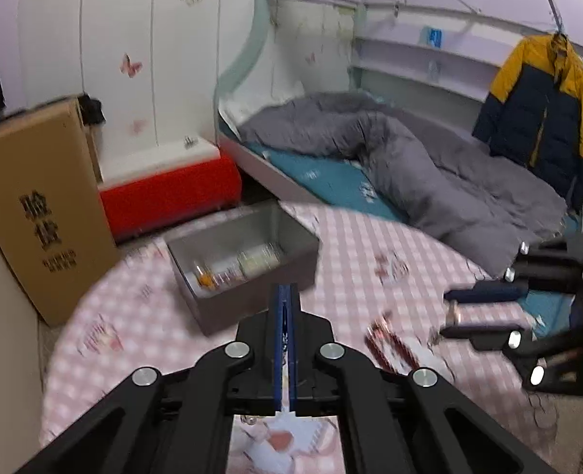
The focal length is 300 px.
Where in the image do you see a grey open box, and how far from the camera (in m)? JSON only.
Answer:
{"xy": [244, 258], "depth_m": 0.378}

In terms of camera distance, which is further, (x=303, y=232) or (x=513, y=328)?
(x=303, y=232)

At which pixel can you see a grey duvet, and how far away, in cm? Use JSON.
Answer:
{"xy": [417, 170], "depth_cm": 90.5}

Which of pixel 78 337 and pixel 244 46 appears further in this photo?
pixel 244 46

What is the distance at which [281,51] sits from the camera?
1.68 meters

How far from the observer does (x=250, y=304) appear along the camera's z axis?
290 millimetres

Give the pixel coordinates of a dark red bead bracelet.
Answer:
[388, 345]

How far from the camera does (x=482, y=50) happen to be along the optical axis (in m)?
1.25

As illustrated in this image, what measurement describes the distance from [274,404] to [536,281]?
185 mm

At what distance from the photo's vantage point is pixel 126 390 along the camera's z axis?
6.2 centimetres

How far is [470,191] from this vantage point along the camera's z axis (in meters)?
0.98

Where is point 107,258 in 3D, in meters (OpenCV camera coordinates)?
(-0.722, 0.093, 1.010)

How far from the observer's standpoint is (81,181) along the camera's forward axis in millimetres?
803

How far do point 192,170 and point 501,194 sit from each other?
140.3 centimetres

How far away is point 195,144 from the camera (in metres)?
1.54

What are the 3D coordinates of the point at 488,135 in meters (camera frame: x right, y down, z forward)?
(1.028, -0.506, 1.236)

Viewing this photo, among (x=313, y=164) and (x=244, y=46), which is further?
(x=244, y=46)

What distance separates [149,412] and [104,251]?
115.8 cm

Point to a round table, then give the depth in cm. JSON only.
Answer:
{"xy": [167, 315], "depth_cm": 29.9}

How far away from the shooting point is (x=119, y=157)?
55.31 inches

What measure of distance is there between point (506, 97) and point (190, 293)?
159.4 centimetres

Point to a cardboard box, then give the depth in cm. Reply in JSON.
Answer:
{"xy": [36, 210], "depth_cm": 72.5}
